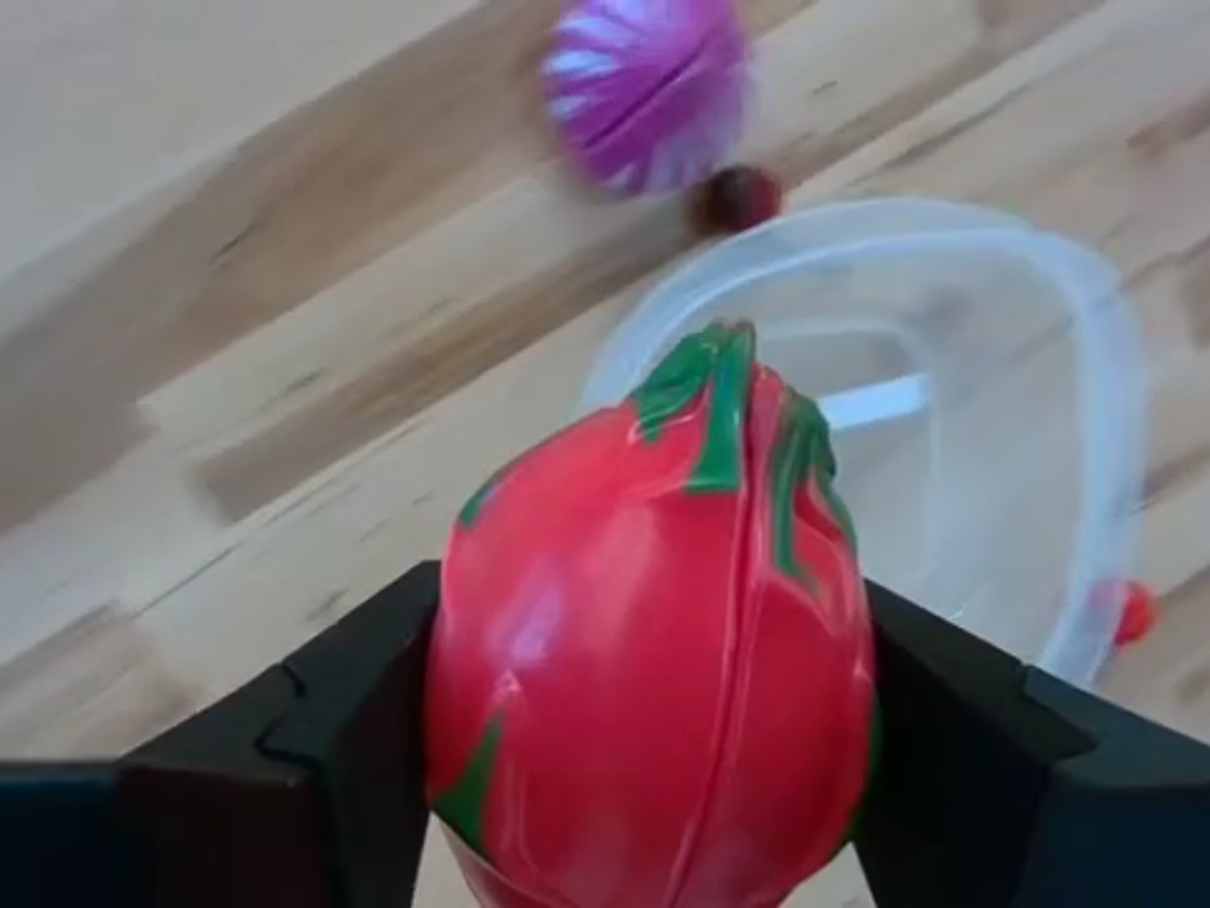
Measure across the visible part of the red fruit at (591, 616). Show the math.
Actual span ≈ 4.3 cm
Endpoints: (439, 616), (868, 616)
Span in the image = 868 - 439 = 429 px
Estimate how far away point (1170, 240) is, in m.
0.286
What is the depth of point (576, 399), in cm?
25.5
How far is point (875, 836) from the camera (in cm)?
8.3
